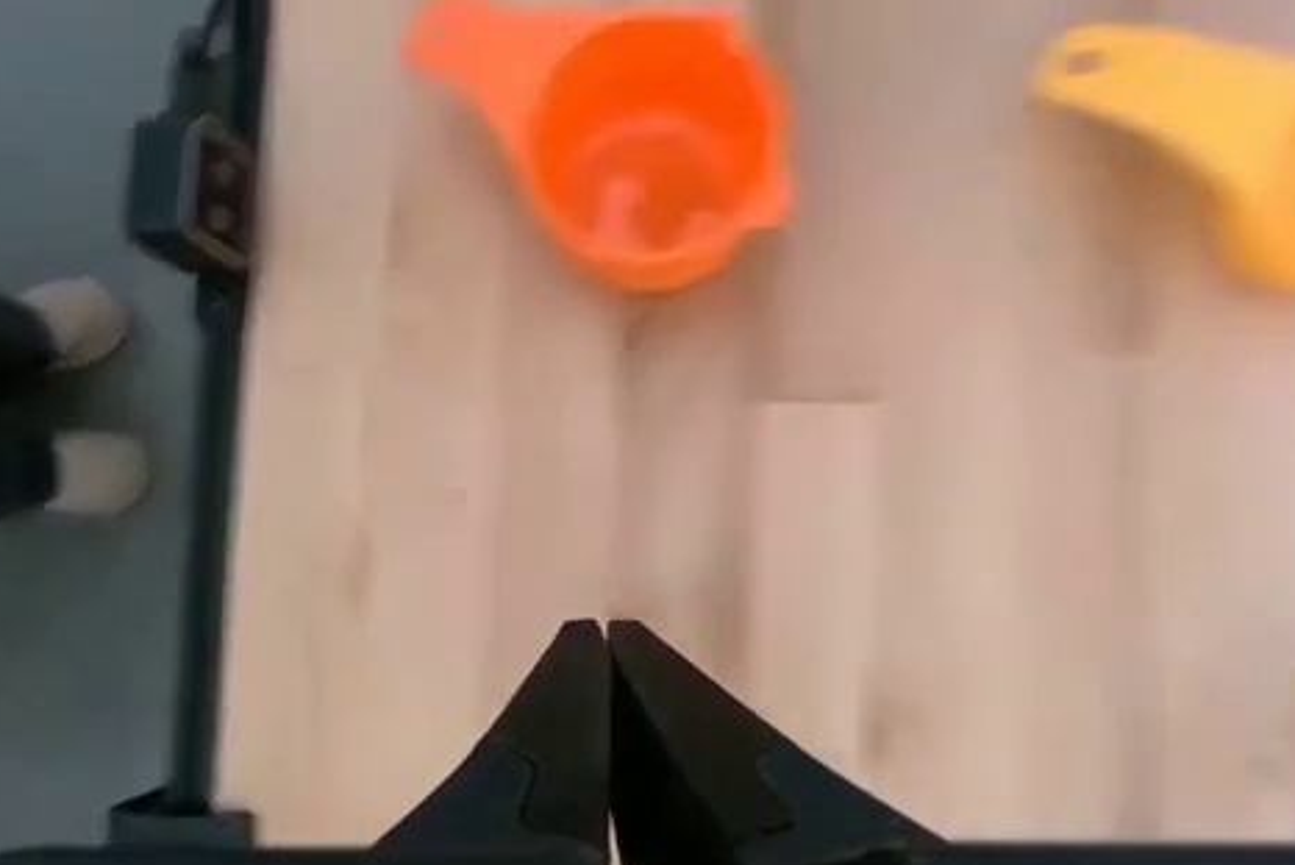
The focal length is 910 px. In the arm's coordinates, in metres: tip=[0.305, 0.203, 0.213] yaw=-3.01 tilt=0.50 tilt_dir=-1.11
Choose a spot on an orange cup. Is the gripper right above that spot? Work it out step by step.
Orange cup: pixel (623, 95)
Spot straight below the gripper: (657, 619)
Error right in the picture ≈ -0.010 m
Error up in the picture ≈ 0.186 m
Picture right, in the arm's axes = (cos(yaw), sin(yaw)) = (cos(-3.01), sin(-3.01)) = (-0.991, -0.131)
Picture up, in the arm's axes = (-sin(yaw), cos(yaw)) = (0.131, -0.991)
Move = error right · picture right + error up · picture up = -0.010 · (-0.991, -0.131) + 0.186 · (0.131, -0.991) = (0.034, -0.183) m
Target = tip + move = (0.305, 0.203) + (0.034, -0.183) = (0.339, 0.020) m
Length of the move = √(0.034² + (-0.183)²) = 0.186 m
Lined up (within 0.02 m)? 0.186 ≥ 0.02, so no
